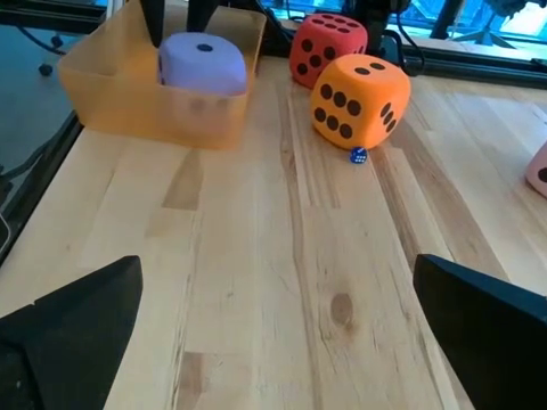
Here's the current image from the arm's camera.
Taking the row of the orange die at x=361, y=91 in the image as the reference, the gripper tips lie below it.
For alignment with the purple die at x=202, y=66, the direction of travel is left.
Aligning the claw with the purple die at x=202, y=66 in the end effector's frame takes 5.9 centimetres to the left and 5.5 centimetres up.
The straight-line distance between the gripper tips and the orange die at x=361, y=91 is 31.0 centimetres.
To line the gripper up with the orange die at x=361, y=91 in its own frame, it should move 10.0 centimetres to the right and 3.1 centimetres up.
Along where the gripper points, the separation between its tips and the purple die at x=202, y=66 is 28.1 centimetres.
